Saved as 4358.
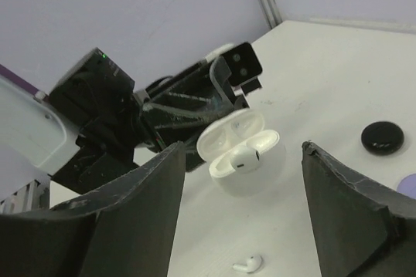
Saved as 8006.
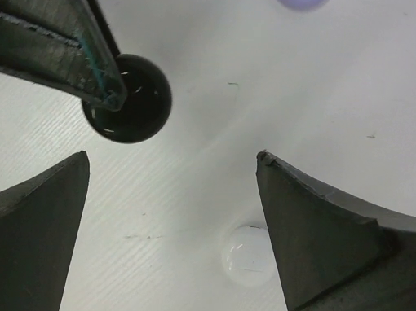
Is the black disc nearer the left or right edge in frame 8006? left
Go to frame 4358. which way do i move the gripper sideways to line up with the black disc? right
